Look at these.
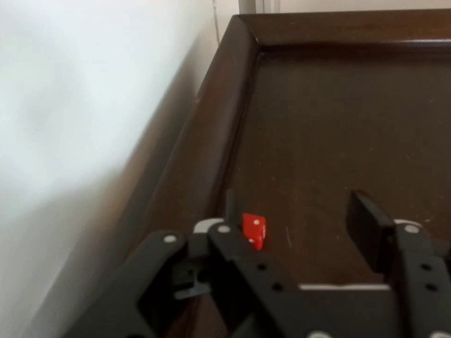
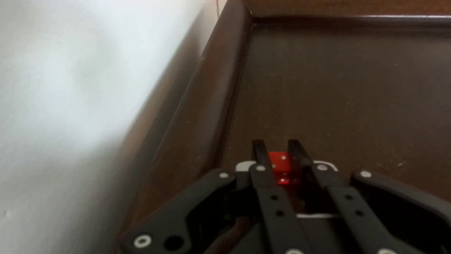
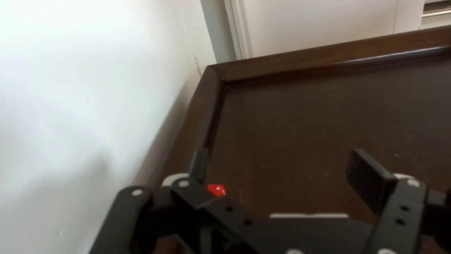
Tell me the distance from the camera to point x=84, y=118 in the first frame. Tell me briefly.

About 18.6 centimetres from the camera.

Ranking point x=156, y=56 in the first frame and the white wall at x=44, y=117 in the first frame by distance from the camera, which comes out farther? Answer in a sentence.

My answer is point x=156, y=56 in the first frame.

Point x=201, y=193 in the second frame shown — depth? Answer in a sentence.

I'd estimate 10.6 centimetres.

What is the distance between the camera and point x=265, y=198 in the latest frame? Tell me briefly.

Estimated at 22.9 centimetres.

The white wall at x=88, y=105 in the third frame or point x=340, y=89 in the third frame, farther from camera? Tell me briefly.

point x=340, y=89 in the third frame

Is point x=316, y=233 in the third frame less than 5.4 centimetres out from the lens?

no

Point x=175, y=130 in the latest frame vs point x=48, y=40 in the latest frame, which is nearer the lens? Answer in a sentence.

Point x=48, y=40 in the latest frame is closer to the camera.

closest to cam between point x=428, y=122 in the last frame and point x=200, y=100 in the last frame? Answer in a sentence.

Point x=428, y=122 in the last frame is nearer.

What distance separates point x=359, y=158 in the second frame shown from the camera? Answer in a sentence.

I'd estimate 17.7 centimetres.

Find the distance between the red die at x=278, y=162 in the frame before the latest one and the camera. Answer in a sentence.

The red die at x=278, y=162 in the frame before the latest one sits about 15.4 centimetres away.

